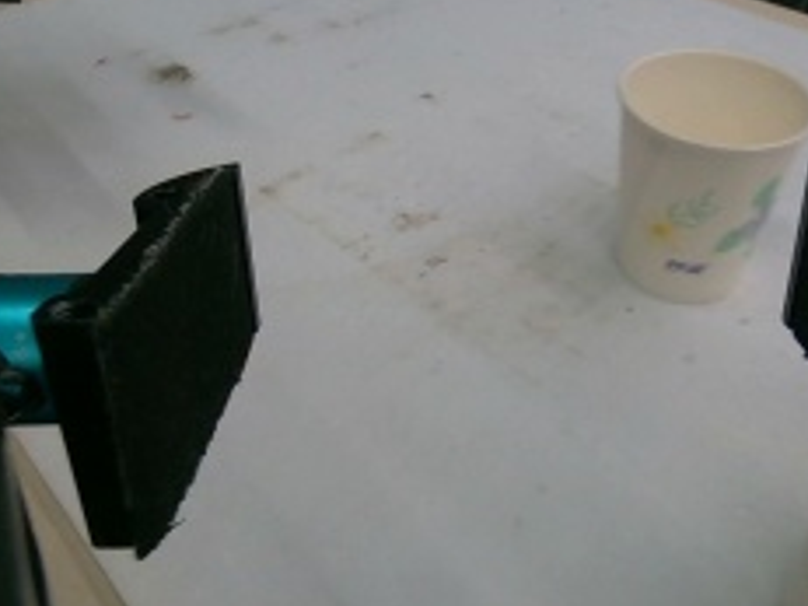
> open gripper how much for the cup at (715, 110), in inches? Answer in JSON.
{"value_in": 2.2}
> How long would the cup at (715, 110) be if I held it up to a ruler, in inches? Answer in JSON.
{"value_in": 3.8}
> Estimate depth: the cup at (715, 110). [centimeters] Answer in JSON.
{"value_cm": 30.6}
